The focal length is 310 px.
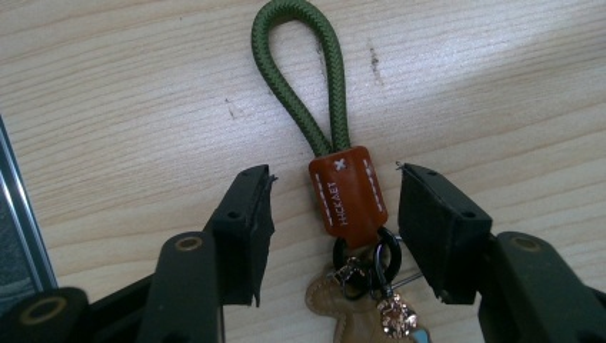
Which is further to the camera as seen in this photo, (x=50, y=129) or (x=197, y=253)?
(x=50, y=129)

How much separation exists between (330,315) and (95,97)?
14.1 cm

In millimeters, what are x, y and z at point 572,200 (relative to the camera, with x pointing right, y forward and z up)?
(110, 126, -12)

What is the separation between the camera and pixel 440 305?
5.25 inches

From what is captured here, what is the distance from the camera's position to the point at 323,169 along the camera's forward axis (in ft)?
0.394

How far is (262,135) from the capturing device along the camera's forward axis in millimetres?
132

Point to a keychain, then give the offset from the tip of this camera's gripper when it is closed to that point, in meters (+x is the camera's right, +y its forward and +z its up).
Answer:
[348, 196], offset (0.008, 0.006, -0.002)

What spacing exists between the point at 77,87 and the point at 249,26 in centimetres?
8.1

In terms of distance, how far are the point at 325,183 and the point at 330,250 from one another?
0.109 feet

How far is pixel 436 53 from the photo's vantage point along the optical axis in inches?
4.89

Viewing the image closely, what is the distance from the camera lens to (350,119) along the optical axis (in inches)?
5.08

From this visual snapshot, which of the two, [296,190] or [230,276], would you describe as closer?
[230,276]

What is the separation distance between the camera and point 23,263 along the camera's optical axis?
14.6 cm

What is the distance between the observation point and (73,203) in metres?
0.141

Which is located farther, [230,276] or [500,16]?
[500,16]

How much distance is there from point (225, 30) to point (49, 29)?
7.9cm

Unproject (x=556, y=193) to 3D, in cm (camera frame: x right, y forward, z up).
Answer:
(10.4, 12.6, -0.9)

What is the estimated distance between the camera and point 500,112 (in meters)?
0.125
